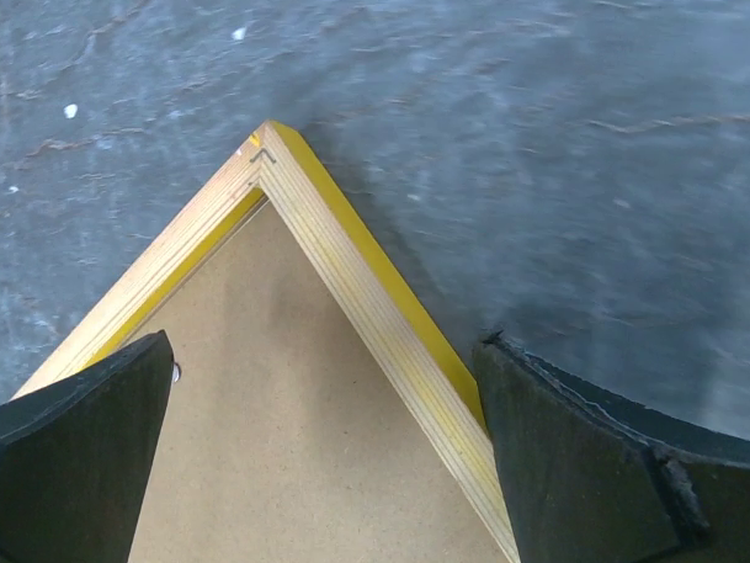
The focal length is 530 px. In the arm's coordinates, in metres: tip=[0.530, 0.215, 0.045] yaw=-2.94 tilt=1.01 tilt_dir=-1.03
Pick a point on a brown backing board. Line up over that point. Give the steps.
Brown backing board: pixel (301, 488)
Where the gripper would land: (360, 338)
Error right in the picture ≈ -0.024 m
Error up in the picture ≈ -0.053 m
Picture right, in the arm's axes = (cos(yaw), sin(yaw)) = (cos(-2.94), sin(-2.94)) = (-0.980, -0.200)
Picture up, in the arm's axes = (-sin(yaw), cos(yaw)) = (0.200, -0.980)
Move = error right · picture right + error up · picture up = -0.024 · (-0.980, -0.200) + (-0.053) · (0.200, -0.980) = (0.013, 0.057) m
Target = tip + move = (0.530, 0.215) + (0.013, 0.057) = (0.543, 0.272) m
Distance to move = √(0.013² + 0.057²) = 0.058 m
Already lined up (within 0.02 m)? 0.058 ≥ 0.02, so no
